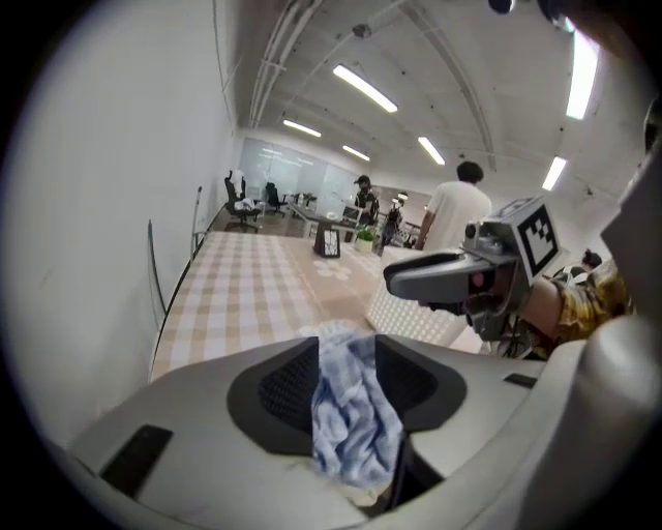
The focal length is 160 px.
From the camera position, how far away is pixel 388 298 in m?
0.38

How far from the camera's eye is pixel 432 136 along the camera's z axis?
258.2 cm

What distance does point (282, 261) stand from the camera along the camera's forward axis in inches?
24.31

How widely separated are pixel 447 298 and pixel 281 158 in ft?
16.51

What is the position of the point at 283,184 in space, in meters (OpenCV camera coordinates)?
(-1.583, -2.249, 4.190)

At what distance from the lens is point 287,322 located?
0.35 meters

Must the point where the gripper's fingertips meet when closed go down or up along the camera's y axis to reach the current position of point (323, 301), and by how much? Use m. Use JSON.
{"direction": "down", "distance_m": 0.067}

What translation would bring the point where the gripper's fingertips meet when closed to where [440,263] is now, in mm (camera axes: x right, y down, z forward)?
(122, -51, 70)

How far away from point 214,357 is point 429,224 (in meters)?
1.44

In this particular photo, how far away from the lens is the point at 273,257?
0.62 meters

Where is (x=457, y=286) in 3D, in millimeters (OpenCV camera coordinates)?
(111, 23, 124)

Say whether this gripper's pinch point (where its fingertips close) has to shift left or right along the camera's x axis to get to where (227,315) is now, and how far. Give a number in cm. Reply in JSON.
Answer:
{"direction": "left", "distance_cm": 25.9}

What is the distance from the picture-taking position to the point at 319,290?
510 millimetres

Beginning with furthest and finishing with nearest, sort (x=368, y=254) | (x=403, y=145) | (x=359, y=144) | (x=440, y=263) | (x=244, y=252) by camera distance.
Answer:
(x=359, y=144) > (x=403, y=145) > (x=368, y=254) > (x=244, y=252) > (x=440, y=263)

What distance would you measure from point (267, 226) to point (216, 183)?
4.267 ft

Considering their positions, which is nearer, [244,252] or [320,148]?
[244,252]

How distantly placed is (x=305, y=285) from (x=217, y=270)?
290mm

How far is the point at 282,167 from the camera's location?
395.8 centimetres

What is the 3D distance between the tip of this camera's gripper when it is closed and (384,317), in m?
0.31

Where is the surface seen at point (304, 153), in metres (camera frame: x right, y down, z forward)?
(-0.980, -3.160, 4.016)

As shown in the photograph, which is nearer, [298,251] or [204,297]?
[204,297]

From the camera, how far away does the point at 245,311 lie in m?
0.33

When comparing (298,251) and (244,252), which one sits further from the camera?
(298,251)

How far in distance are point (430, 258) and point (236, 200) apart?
115.90 inches

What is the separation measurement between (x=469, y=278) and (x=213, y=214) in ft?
11.32

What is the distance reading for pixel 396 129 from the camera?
2965mm

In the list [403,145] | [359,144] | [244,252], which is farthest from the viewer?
[359,144]
